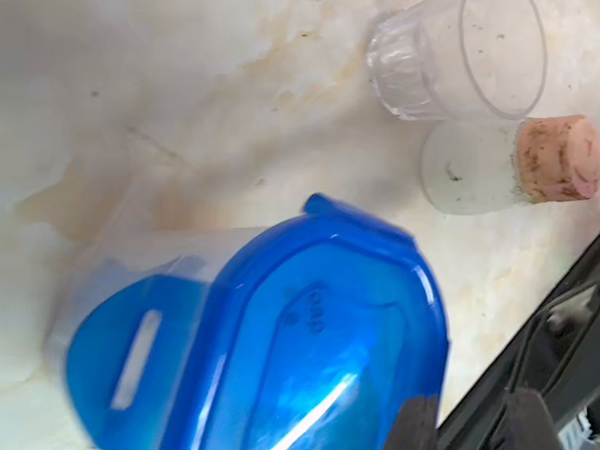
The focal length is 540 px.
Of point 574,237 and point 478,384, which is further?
point 574,237

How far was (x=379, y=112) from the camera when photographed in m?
0.35

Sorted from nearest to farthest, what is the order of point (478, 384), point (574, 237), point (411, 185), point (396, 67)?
point (396, 67) < point (411, 185) < point (478, 384) < point (574, 237)

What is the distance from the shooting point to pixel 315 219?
0.15m

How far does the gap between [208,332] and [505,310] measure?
0.34 metres

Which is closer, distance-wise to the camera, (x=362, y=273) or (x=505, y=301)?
(x=362, y=273)

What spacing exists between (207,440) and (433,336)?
0.07m

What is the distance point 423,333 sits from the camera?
0.562ft

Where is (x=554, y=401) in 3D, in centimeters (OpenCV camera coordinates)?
(7.7, 5.1, 15.9)

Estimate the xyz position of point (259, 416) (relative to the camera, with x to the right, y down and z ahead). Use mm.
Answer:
(-7, 41, 145)

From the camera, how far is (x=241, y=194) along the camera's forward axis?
302 mm

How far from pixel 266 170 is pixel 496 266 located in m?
0.21

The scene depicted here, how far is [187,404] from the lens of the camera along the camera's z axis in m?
0.14

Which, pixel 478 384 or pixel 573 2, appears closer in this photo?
pixel 478 384

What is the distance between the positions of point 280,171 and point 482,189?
12.5cm

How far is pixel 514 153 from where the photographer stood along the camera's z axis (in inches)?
11.92

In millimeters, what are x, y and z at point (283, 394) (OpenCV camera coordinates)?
(-2, 38, 147)

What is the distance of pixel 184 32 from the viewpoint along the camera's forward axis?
11.12 inches

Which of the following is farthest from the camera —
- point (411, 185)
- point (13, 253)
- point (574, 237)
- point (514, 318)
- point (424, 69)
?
point (574, 237)

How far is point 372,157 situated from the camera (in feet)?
1.14

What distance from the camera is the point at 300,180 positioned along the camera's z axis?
0.32m

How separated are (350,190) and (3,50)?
0.578 feet

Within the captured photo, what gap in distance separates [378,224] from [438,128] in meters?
0.22
